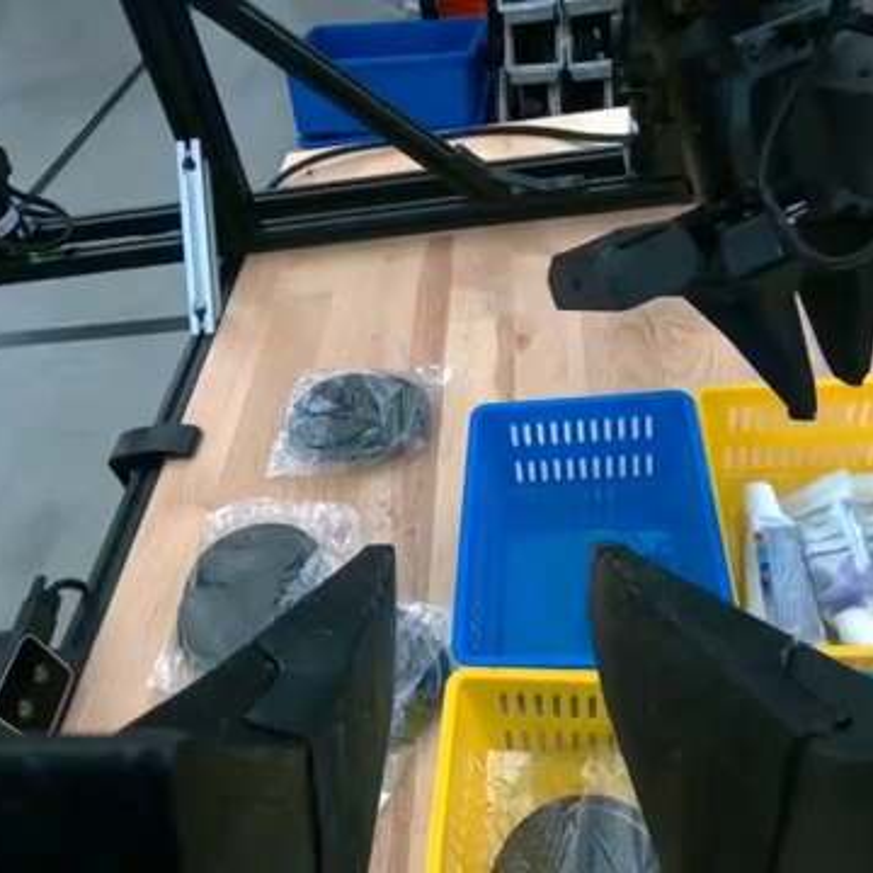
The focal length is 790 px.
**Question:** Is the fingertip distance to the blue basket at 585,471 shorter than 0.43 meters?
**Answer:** Yes

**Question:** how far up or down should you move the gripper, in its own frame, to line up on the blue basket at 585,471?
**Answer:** 0.113 meters down

